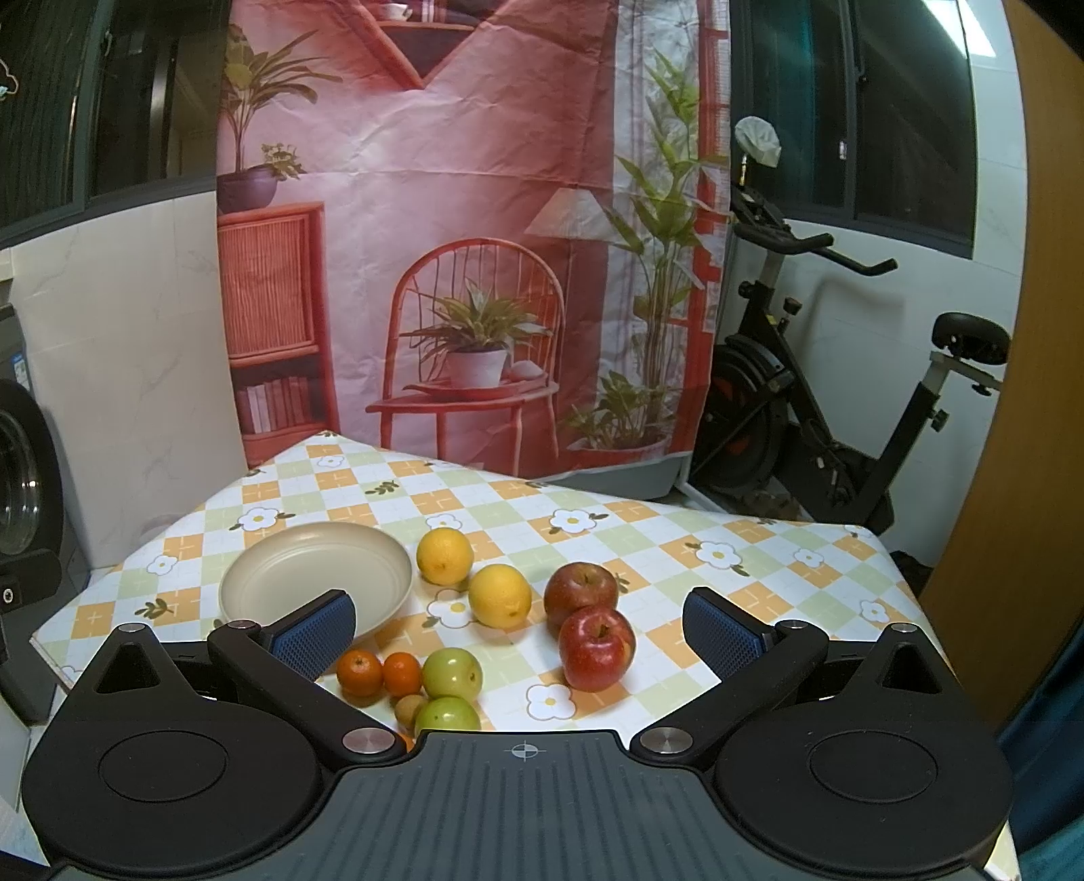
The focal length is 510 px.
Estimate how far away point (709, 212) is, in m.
1.17
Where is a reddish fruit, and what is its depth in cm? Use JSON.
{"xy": [359, 674], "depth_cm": 35.2}
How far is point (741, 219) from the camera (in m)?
1.18
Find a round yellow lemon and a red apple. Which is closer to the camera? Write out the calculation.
Round yellow lemon: pixel (446, 555), depth ~ 46.9 cm
Red apple: pixel (596, 644), depth ~ 36.2 cm
Depths: 36.2 < 46.9
Answer: red apple
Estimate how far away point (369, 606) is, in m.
0.45
